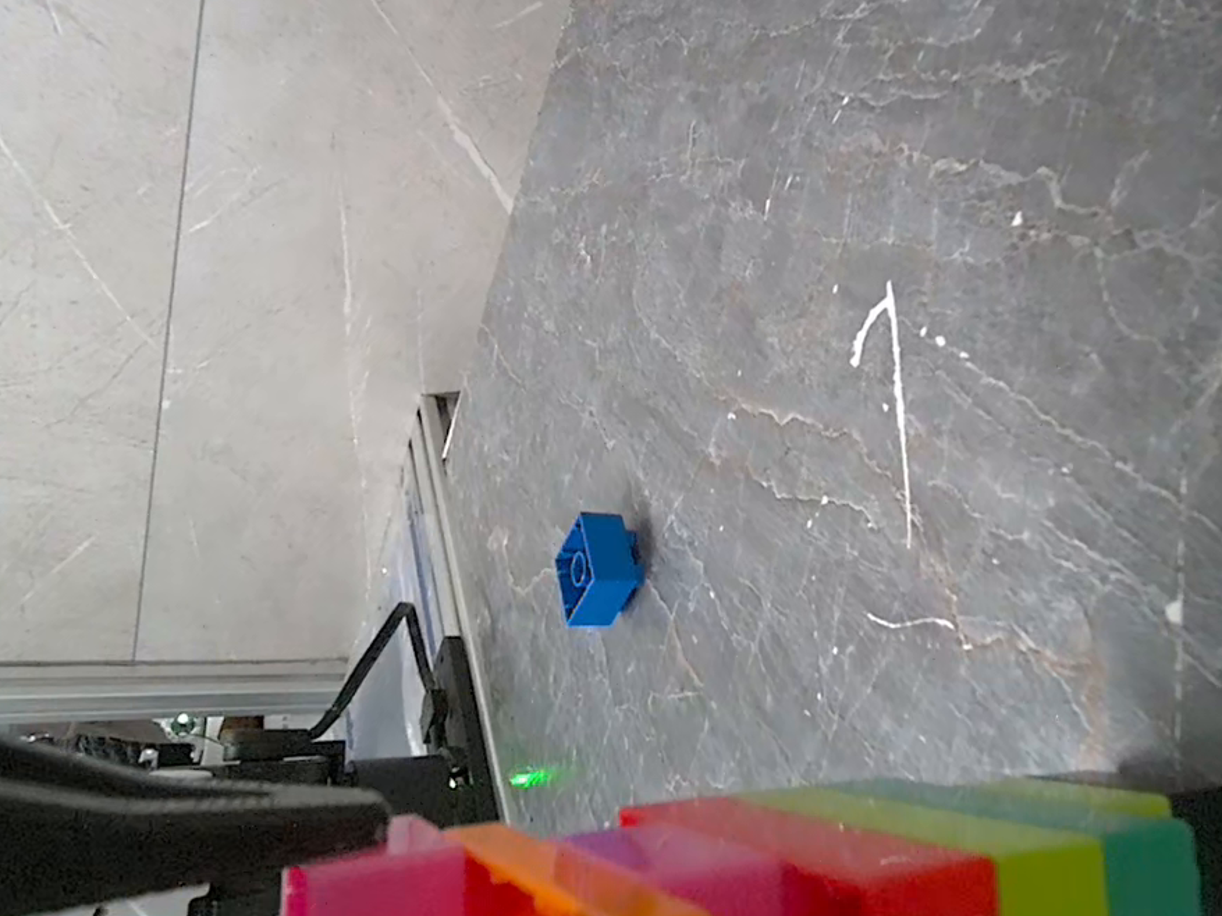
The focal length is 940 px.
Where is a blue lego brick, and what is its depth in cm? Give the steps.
Location: (594, 565)
Endpoints: (584, 512), (610, 623)
Span in the image = √((610 - 584)² + (623 - 512)²) = 114 px
True span ≈ 4.3 cm
Depth = focal length · true span / span in the image = 940 · 4.3 / 114 = 35.5 cm
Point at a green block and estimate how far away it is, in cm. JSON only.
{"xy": [1050, 866], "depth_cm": 12.6}
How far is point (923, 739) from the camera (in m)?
0.234
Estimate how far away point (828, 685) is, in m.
0.268
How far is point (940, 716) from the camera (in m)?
0.230
